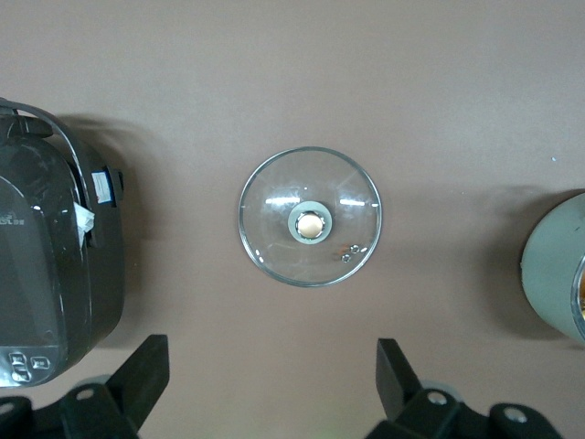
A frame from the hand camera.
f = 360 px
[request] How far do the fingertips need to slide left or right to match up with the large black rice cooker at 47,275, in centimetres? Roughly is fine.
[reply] 30 centimetres to the left
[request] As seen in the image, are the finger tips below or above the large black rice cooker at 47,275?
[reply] below
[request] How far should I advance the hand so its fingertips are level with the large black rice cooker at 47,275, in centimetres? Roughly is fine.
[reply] ~27 centimetres
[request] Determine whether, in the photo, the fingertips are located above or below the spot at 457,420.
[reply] above
